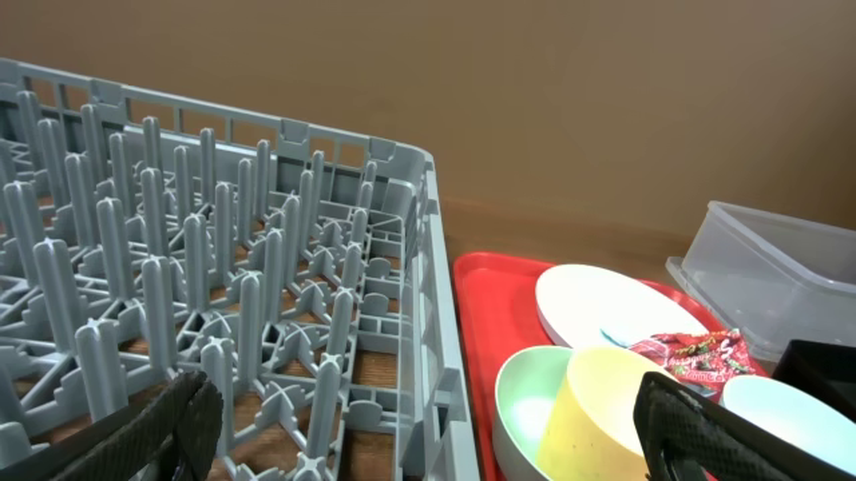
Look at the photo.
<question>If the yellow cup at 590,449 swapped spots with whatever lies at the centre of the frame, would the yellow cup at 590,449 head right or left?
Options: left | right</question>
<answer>left</answer>
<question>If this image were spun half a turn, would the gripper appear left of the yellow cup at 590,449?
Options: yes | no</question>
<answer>no</answer>
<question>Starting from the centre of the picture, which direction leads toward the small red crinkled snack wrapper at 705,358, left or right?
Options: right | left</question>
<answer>right</answer>
